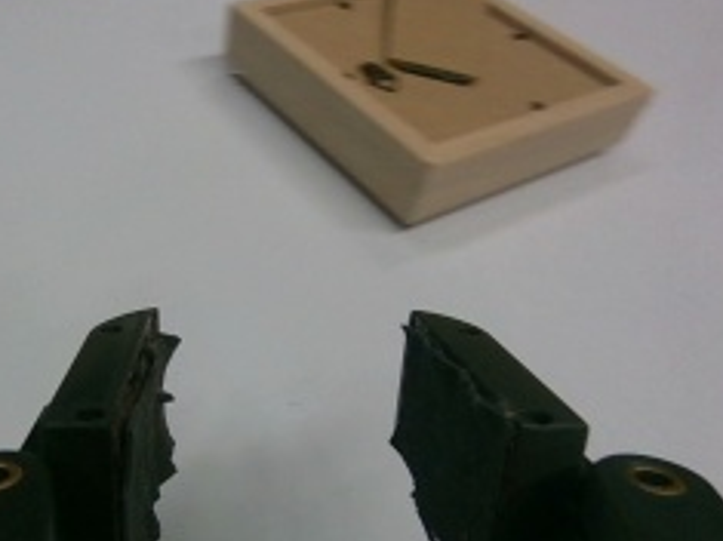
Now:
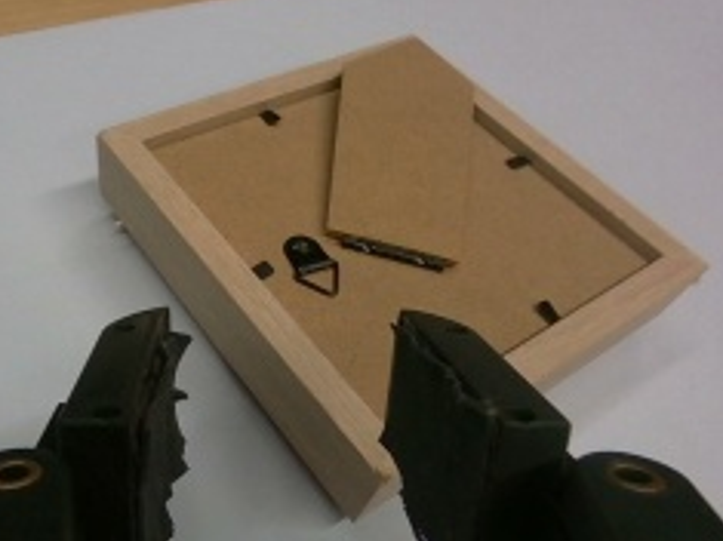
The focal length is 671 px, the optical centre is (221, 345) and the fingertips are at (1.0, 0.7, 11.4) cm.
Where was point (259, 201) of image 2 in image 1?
[342, 45]
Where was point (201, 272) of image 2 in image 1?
[307, 76]
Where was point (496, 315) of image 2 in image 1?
[502, 107]
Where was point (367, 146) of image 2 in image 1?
[415, 16]
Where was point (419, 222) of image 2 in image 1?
[453, 57]
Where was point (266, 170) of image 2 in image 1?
[344, 32]
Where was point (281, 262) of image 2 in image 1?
[359, 74]
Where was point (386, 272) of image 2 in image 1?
[428, 83]
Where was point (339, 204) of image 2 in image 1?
[397, 45]
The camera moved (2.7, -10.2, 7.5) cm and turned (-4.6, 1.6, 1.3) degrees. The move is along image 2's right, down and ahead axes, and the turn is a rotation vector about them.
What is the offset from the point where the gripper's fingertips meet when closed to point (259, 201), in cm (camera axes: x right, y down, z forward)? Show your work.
Same point in image 1: (342, 45)
Lens distortion: small
With the camera's turn undone = (342, 45) rotated by (4.6, -1.6, -1.3) degrees = (320, -23)
Disparity in y = -23 − 201 = -224 px
Pixels from centre = -23 − 345 = -368 px
Depth = (focal length × move down − pixels from centre × move ahead) / disparity = (671 × (-10.2) − (-368) × 7.5) / (-224) = (-6844.2 − (-2760)) / (-224) = -4084.2 / (-224) = 18.2 cm
Right of the camera = (x − centre x) × depth / focal length = (259 − 221) × 18.2 / 671 = 1.0 cm
Down from the camera = (y − centre y) × depth / focal length = (201 − 345) × 18.2 / 671 = -3.9 cm
From the fingertips = (right, down, depth) − fingertips = (1.0, -3.9, 18.2) − (1.0, 0.7, 11.4) = (0.0, -4.6, 6.8) cm
Between the fingers? no
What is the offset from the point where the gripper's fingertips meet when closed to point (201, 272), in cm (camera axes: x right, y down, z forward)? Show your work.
Same point in image 1: (307, 76)
Lens distortion: small
With the camera's turn undone = (307, 76) rotated by (4.6, -1.6, -1.3) degrees = (284, 10)
Disparity in y = 10 − 272 = -262 px
Pixels from centre = 10 − 345 = -335 px
Depth = (focal length × move down − pixels from centre × move ahead) / disparity = (671 × (-10.2) − (-335) × 7.5) / (-262) = (-6844.2 − (-2512.5)) / (-262) = -4331.7 / (-262) = 16.5 cm
Right of the camera = (x − centre x) × depth / focal length = (201 − 221) × 16.5 / 671 = -0.5 cm
Down from the camera = (y − centre y) × depth / focal length = (272 − 345) × 16.5 / 671 = -1.8 cm
From the fingertips = (right, down, depth) − fingertips = (-0.5, -1.8, 16.5) − (1.0, 0.7, 11.4) = (-1.5, -2.5, 5.1) cm
Between the fingers? no
